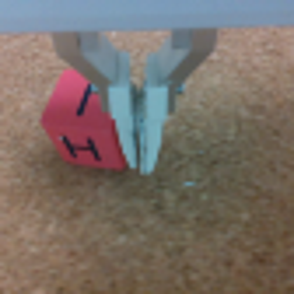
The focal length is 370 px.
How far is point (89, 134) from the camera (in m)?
0.162
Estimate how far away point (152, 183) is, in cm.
18.8
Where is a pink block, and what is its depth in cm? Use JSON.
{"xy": [75, 117], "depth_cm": 16.0}
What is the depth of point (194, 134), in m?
0.202
